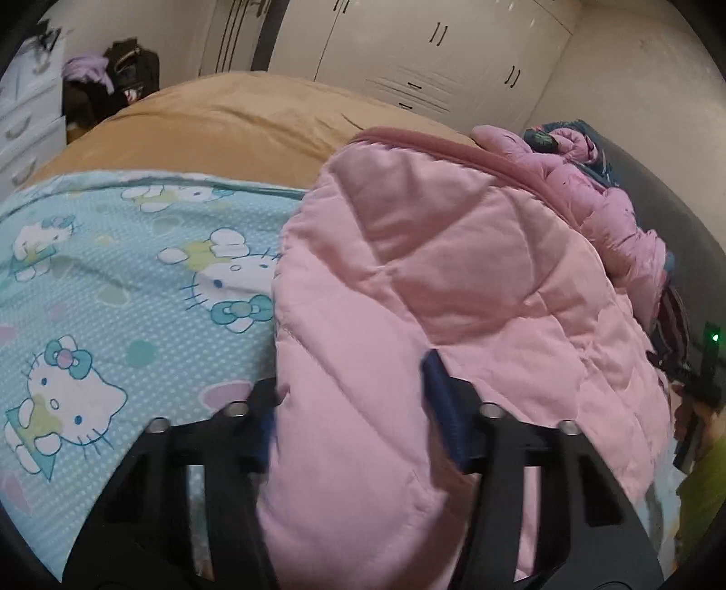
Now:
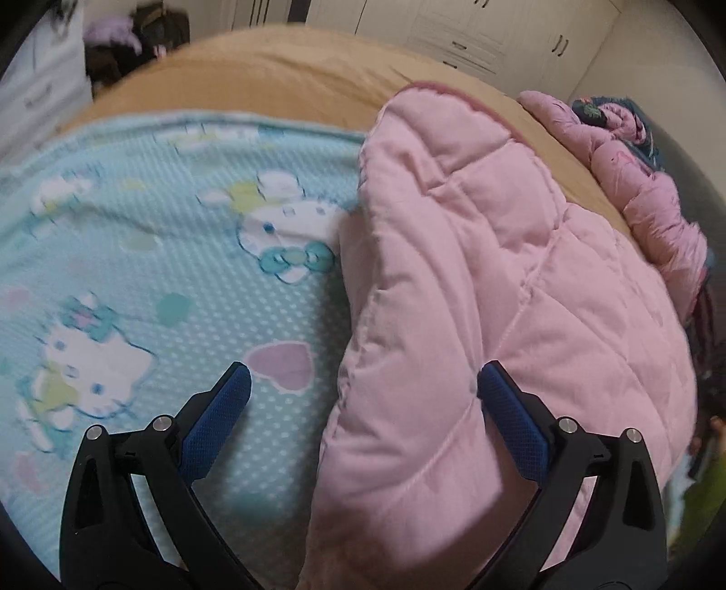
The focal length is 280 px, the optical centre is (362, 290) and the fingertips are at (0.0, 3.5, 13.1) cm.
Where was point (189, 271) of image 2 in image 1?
[152, 322]
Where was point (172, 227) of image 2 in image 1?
[137, 283]
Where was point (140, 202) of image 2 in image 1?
[110, 258]
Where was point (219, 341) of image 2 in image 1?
[178, 381]
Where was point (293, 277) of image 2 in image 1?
[239, 327]
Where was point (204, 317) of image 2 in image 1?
[166, 361]
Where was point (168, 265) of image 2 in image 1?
[135, 316]
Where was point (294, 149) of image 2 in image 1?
[243, 210]
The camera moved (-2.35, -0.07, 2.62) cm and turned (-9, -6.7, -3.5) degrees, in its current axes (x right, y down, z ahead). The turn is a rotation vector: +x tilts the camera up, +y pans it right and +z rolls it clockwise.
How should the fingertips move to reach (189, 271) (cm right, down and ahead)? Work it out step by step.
In image 1: (152, 322)
Lens distortion: too large to triangulate
Depth by eye ≈ 15.1 cm
Right of the camera ≈ -10.8 cm
Down from the camera ≈ -1.2 cm
Offset = (right, down, depth) - fingertips = (-10.8, -1.2, 15.1) - (0.0, 3.5, 13.1) = (-10.8, -4.7, 2.0) cm
If I closed now, would that point be between the fingertips? no
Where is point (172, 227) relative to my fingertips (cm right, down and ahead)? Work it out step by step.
In image 1: (137, 283)
Lens distortion: too large to triangulate
Depth by eye ≈ 15.9 cm
Right of the camera ≈ -13.2 cm
Down from the camera ≈ -4.4 cm
Offset = (right, down, depth) - fingertips = (-13.2, -4.4, 15.9) - (0.0, 3.5, 13.1) = (-13.2, -7.9, 2.8) cm
If I closed now, would that point be between the fingertips? no
